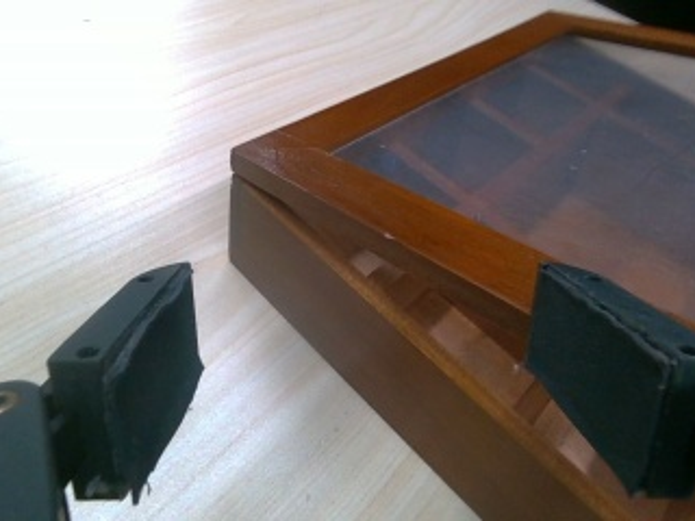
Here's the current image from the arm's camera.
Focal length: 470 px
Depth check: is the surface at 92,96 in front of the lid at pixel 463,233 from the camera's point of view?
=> No.
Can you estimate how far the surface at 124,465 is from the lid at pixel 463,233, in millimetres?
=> 114 mm.
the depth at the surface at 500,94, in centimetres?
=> 24.0 cm.
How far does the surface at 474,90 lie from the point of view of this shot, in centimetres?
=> 23.6 cm.
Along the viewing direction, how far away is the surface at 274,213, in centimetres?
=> 16.6 cm.
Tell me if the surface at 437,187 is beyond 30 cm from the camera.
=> No.
